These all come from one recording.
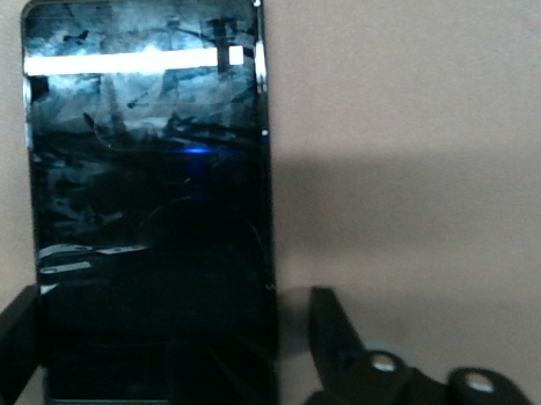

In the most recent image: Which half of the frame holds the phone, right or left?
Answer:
left
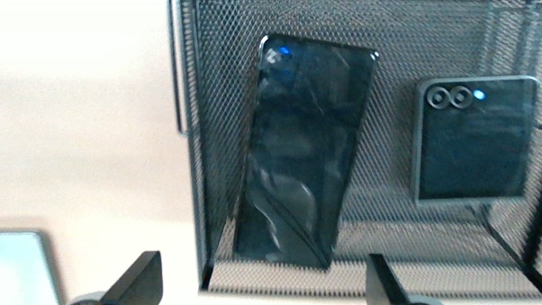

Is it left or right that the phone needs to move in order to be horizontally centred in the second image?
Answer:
left
